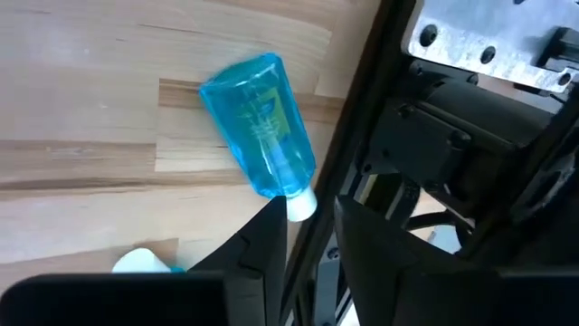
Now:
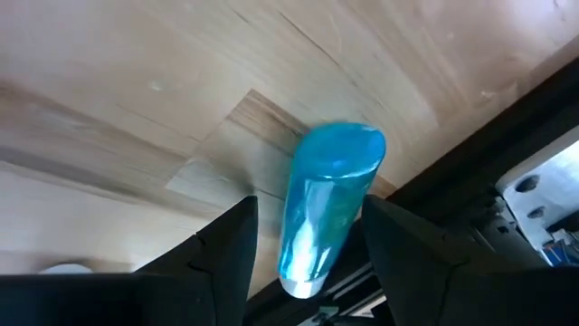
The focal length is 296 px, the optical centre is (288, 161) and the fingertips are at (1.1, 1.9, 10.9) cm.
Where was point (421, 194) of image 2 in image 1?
[361, 91]
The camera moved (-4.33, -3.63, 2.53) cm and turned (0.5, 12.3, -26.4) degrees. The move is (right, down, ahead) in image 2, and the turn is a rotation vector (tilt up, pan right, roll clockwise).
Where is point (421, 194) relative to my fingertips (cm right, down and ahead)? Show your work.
In image 1: (361, 91)
Lens distortion: small
With the camera's turn undone = (361, 91) rotated by (-0.5, -12.3, 26.4) degrees = (320, 120)
Disparity in x = 320 − 421 = -101 px
Pixels from centre = 320 − 288 = 32 px
Depth = (focal length × move right − pixels from centre × move ahead) ÷ disparity = (296 × (-4.33) − 32 × 2.53) ÷ (-101) = (-1281.68 − 80.96) ÷ (-101) = -1362.64 ÷ (-101) = 13.5 cm
Right of the camera = (x − centre x) × depth ÷ focal length = (421 − 288) × 13.5 ÷ 296 = 6.1 cm
Down from the camera = (y − centre y) × depth ÷ focal length = (194 − 161) × 13.5 ÷ 296 = 1.5 cm
Offset = (right, down, depth) − fingertips = (6.1, 1.5, 13.5) − (1.1, 1.9, 10.9) = (5.0, -0.4, 2.6) cm
Is that point where the fingertips would close? no
